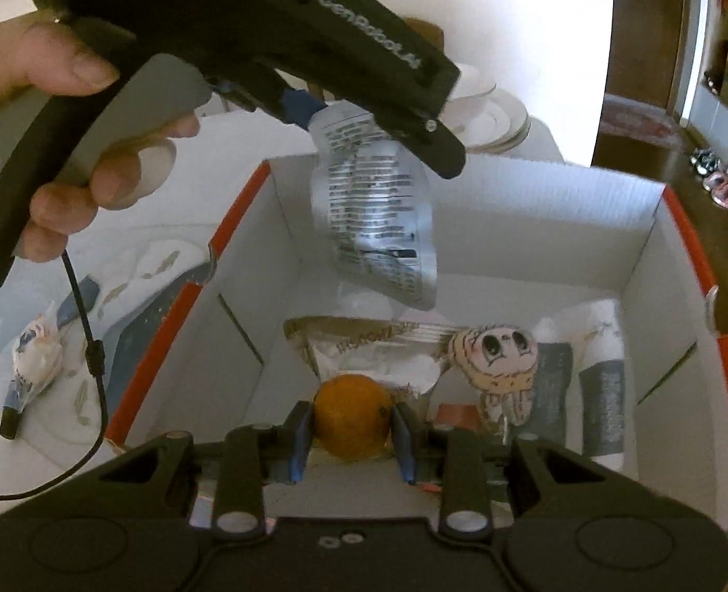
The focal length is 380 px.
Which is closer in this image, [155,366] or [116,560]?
[116,560]

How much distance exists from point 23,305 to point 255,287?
419 millimetres

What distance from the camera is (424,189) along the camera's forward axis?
171 millimetres

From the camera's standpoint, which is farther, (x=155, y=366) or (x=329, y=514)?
(x=329, y=514)

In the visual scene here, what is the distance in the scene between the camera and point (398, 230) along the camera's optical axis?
17.8 cm

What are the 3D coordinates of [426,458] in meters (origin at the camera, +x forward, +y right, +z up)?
(0.095, 0.017, -0.043)

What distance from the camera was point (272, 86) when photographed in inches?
6.64

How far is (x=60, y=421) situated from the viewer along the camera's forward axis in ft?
0.863

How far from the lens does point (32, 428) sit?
0.856 ft

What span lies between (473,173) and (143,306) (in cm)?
31.5

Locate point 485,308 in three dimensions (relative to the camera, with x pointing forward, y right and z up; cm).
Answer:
(27.7, 9.0, -0.9)

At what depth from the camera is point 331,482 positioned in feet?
0.700

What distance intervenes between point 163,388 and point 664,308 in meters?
0.285

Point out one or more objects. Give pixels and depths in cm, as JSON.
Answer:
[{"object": "white cardboard box", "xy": [644, 255], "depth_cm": 22.2}, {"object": "flat snack packet", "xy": [362, 355], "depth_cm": 19.5}, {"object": "cartoon-printed packet", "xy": [501, 365], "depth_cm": 18.0}, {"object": "pouch", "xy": [378, 219], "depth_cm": 17.9}, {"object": "orange", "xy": [353, 415], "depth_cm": 12.3}]

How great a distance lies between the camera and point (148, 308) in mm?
334

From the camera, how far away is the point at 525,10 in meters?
0.791

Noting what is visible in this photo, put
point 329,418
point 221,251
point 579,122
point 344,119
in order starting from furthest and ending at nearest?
point 579,122
point 221,251
point 344,119
point 329,418

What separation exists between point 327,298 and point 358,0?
239mm
